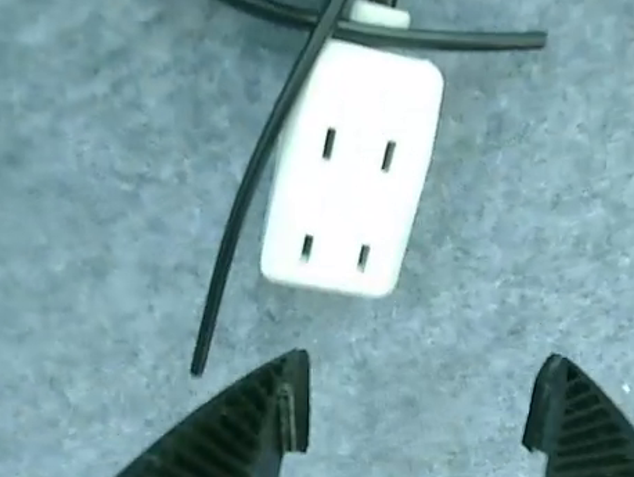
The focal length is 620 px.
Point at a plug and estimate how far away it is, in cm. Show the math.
Location: (355, 150)
Edge pixels: (323, 288), (376, 50)
Span in pixels = √((376 - 323)² + (288 - 50)²) = 244 px
True span ≈ 5.0 cm
Distance = focal length × true span / span in pixels = 620 × 5.0 / 244 = 12.7 cm
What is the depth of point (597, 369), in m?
0.173
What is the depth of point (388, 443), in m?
0.187
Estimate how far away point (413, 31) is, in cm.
12.0
